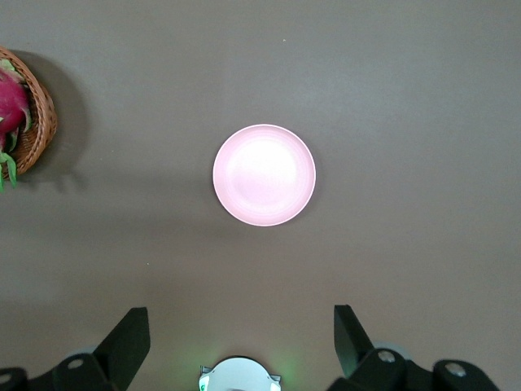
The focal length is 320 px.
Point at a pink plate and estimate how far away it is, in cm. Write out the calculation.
Position in the image: (264, 173)
Endpoints: (212, 175), (315, 175)
Size in pixels = 315 - 212 = 103 px
Physical size ≈ 19.6 cm
Depth = focal length · physical size / size in pixels = 320 · 19.6 / 103 = 60.9 cm
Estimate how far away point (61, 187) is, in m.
0.642
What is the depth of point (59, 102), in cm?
60.7
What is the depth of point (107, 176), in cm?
63.4
